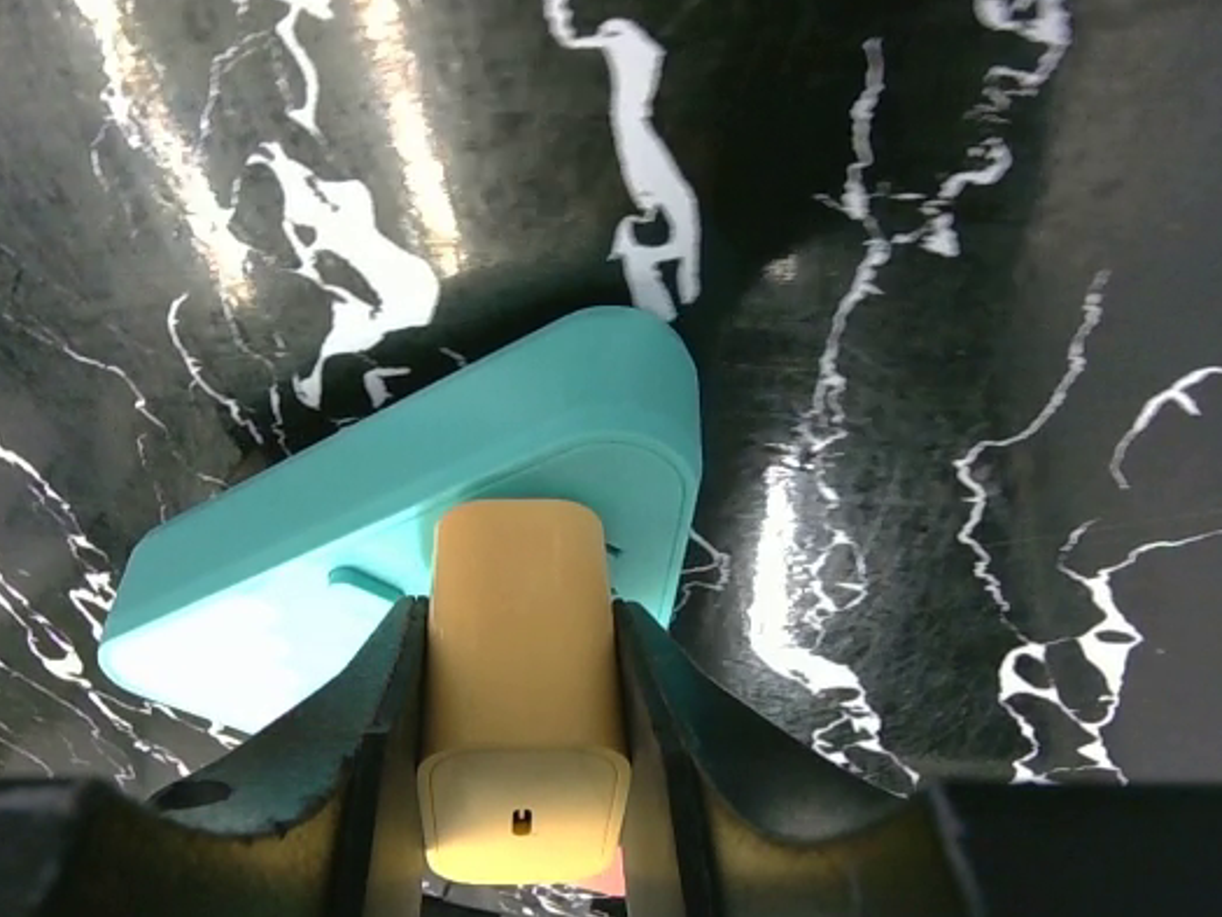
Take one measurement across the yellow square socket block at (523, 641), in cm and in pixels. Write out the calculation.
Real size ≈ 5.5 cm
Endpoints: (523, 500), (523, 883)
Size in pixels = 883 − 500 = 383 px
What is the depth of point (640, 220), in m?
0.142
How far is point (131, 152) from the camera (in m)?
0.155
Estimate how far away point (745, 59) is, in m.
0.120
